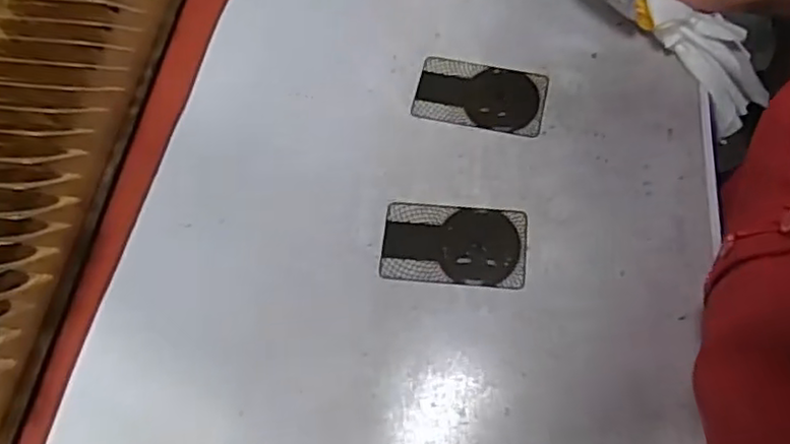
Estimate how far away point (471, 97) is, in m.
0.448
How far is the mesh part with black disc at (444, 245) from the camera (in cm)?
40.2
